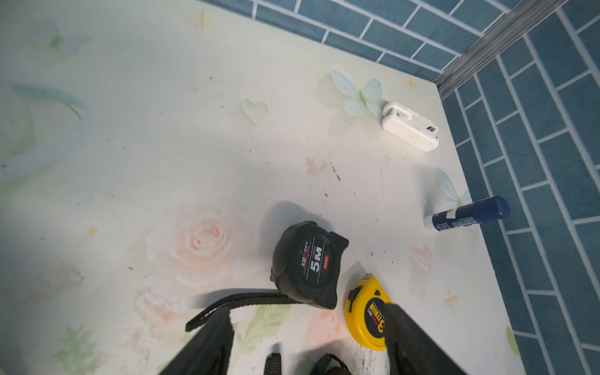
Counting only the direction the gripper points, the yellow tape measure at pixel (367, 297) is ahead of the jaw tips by 3.6in.
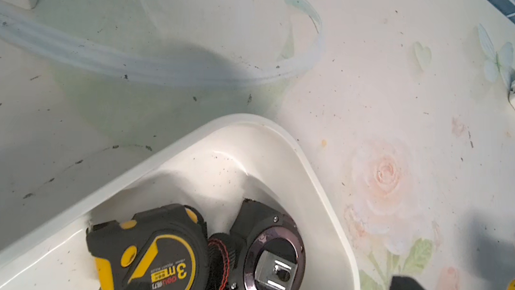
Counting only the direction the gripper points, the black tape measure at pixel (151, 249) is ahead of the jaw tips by 2.7in.
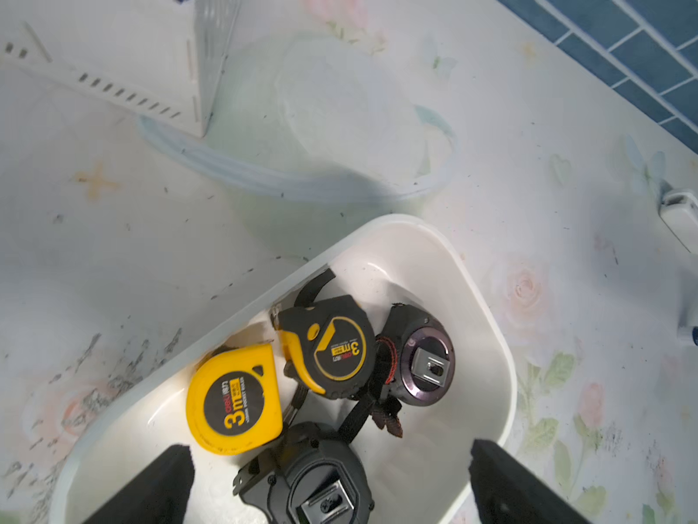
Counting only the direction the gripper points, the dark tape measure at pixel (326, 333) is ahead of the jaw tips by 3.7in.
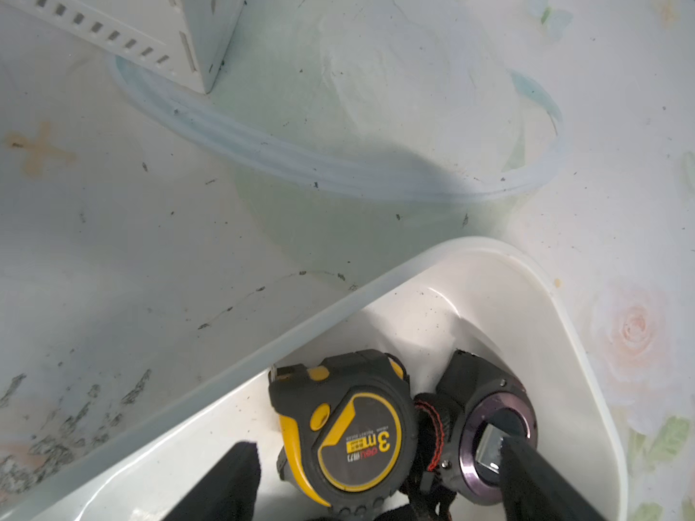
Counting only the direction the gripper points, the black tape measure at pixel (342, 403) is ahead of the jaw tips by 1.4in.
